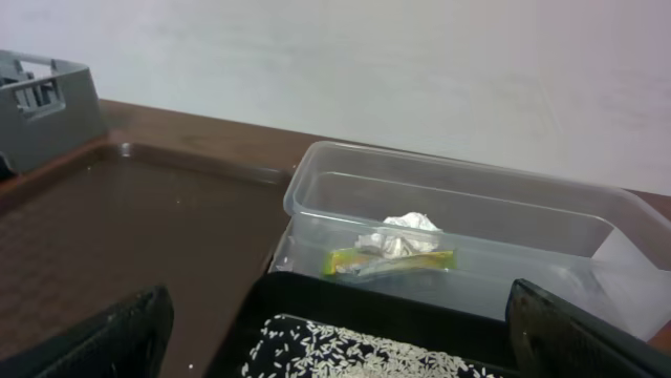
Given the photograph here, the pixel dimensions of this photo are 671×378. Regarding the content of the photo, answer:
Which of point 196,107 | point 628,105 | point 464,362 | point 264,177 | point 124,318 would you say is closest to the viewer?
point 124,318

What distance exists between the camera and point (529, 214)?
34.8 cm

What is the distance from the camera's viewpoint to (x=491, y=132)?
1.790 feet

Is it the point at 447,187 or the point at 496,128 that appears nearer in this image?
the point at 447,187

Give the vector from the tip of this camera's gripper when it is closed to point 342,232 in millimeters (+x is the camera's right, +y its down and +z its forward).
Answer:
(8, 2, 185)

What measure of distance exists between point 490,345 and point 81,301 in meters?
0.32

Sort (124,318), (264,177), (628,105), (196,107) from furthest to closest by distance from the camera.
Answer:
(196,107)
(628,105)
(264,177)
(124,318)

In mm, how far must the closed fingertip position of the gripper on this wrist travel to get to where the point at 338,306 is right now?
177

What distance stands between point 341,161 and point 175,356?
0.21 m

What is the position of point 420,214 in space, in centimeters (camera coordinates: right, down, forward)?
(8.7, 2.6, 33.4)

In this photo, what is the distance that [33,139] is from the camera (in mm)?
419

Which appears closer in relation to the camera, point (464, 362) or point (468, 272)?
point (464, 362)

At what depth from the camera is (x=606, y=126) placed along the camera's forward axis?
509mm

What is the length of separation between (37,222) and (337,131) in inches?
16.52

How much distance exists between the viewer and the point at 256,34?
1.773ft

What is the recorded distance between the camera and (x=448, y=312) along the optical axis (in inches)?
9.61

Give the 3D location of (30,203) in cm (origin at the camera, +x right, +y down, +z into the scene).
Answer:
(-33.2, 1.7, 37.1)

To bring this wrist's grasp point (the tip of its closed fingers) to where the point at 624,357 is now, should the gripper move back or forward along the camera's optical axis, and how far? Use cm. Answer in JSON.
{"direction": "back", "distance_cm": 3.7}

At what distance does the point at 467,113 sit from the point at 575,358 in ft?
1.72

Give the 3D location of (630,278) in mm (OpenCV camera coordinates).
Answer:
(221, 67, 249)

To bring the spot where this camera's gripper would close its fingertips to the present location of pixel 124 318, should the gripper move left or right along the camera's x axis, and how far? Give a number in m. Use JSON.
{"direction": "left", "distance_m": 0.047}

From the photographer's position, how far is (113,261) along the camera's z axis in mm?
313

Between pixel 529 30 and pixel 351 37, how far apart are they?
0.25 m

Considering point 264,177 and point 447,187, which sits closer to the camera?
point 447,187

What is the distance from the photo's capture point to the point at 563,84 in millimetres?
493

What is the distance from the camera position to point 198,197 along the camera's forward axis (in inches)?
16.20

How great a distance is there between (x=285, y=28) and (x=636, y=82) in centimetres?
51.4
